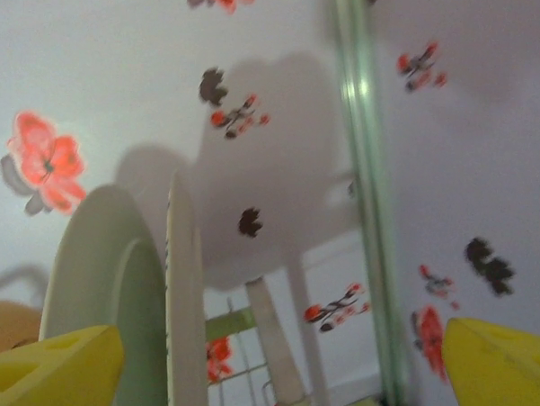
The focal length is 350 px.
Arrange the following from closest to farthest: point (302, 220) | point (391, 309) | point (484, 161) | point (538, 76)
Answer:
point (538, 76) → point (484, 161) → point (302, 220) → point (391, 309)

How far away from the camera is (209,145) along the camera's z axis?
1.393ft

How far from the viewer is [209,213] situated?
0.455 meters

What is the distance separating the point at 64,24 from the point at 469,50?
37.9 centimetres

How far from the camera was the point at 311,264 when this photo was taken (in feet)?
1.685

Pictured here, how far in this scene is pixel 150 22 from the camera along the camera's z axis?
368 millimetres

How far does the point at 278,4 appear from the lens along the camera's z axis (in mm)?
386

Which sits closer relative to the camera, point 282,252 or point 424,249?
point 424,249

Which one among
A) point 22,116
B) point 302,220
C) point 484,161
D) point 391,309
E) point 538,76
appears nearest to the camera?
point 538,76

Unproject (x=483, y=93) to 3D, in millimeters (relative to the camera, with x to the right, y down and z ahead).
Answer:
(166, -85, 266)

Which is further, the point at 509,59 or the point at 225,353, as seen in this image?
the point at 225,353

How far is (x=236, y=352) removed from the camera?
1.769 ft

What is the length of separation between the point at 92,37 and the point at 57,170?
5.97 inches

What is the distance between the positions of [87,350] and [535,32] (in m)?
0.286

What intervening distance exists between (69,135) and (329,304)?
0.423m

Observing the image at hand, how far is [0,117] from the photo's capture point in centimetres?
36.9

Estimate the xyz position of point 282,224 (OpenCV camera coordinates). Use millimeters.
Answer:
(17, 30, 482)

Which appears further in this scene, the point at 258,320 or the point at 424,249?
the point at 424,249

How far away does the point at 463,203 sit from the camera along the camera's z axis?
324 millimetres

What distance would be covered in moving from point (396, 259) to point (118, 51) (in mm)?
433

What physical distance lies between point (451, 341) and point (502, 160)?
23.3 cm

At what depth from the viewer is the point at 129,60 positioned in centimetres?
37.6

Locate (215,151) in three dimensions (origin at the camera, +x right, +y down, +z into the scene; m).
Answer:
(-0.067, -0.063, 0.429)
